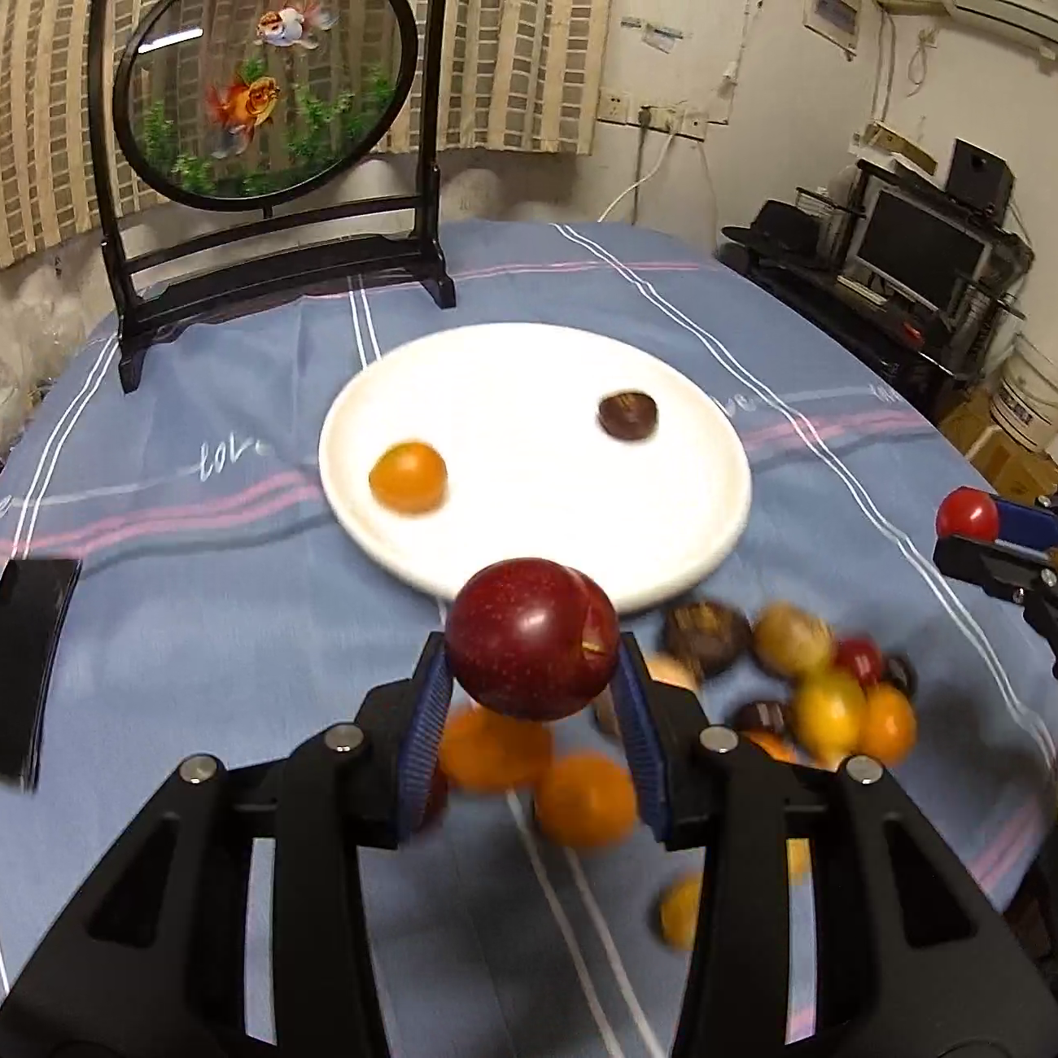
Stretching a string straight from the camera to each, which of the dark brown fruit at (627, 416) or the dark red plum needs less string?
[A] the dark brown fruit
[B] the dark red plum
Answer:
[B]
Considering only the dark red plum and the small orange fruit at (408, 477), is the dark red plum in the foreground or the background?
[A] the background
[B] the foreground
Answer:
[B]
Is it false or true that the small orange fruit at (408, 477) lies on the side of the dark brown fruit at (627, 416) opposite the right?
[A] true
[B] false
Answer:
[A]
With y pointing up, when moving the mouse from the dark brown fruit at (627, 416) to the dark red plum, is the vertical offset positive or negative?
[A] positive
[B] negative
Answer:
[B]
